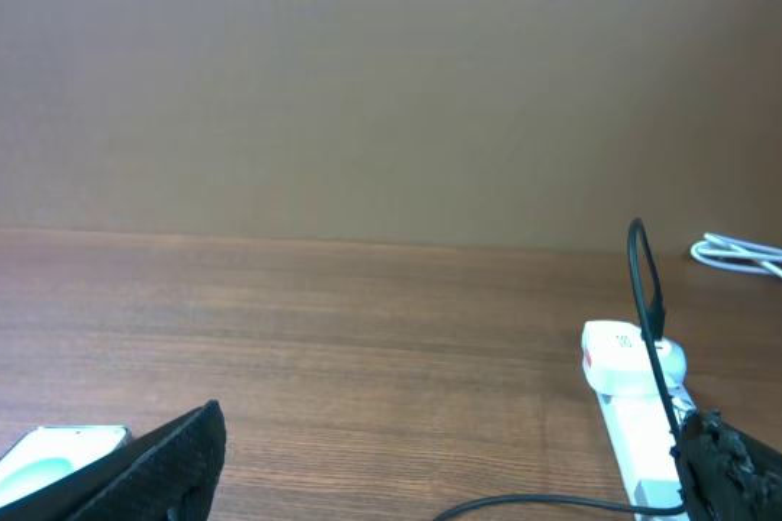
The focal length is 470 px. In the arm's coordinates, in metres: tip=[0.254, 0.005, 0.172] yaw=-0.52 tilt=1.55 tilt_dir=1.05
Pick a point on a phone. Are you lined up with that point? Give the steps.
Phone: pixel (55, 449)
Where the gripper would land if lowered vertically: below the image
Error right in the image ~ -0.256 m
Error up in the image ~ 0.154 m
Image right, in the arm's axes = (cos(yaw), sin(yaw)) = (cos(-0.52), sin(-0.52)) = (0.868, -0.497)
Image up, in the arm's axes = (-sin(yaw), cos(yaw)) = (0.497, 0.868)
Move = error right * image right + error up * image up = -0.256 * (0.868, -0.497) + 0.154 * (0.497, 0.868) = (-0.146, 0.261) m
Goal = tip + move = (0.254, 0.005) + (-0.146, 0.261) = (0.108, 0.266) m
Distance to move = sqrt((-0.146)**2 + 0.261**2) = 0.299 m
Lined up (within 0.02 m)? 0.299 >= 0.02, so no
